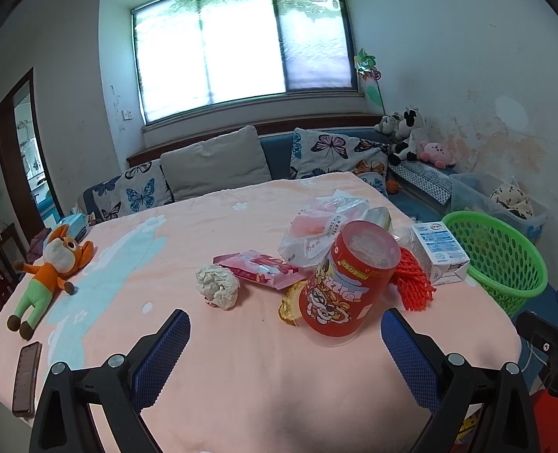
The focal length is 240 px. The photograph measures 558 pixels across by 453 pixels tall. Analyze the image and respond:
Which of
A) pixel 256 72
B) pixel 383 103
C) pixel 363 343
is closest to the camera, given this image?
pixel 363 343

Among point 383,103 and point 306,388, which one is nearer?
point 306,388

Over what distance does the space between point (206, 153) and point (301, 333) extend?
47.36 inches

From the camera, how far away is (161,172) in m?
1.27

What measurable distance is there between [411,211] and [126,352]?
1231 millimetres

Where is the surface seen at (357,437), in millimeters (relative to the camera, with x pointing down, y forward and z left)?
(177, 132, -66)

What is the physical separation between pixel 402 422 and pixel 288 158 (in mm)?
1361

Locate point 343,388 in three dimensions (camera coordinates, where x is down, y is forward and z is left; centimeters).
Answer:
(15.2, 17.9, -6.1)

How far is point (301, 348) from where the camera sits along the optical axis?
0.23 m

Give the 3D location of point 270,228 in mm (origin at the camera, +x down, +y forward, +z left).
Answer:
(4, 472, 17)

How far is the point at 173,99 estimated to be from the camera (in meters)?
1.81

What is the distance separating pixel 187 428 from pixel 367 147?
4.797 feet

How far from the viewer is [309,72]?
6.050ft

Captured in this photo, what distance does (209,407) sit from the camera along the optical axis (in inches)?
6.79

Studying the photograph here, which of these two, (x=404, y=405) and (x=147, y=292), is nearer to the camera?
(x=404, y=405)

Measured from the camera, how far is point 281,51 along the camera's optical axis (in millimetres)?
1728

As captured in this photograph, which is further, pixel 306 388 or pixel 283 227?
pixel 283 227

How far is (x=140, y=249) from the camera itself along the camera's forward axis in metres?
0.47

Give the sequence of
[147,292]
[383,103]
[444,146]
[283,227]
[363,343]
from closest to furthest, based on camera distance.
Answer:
1. [363,343]
2. [147,292]
3. [283,227]
4. [444,146]
5. [383,103]

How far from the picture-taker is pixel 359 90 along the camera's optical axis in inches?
75.60

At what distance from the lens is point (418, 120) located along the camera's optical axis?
3.728 ft

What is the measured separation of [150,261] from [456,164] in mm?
1446

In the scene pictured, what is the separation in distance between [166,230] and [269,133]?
1.28 metres
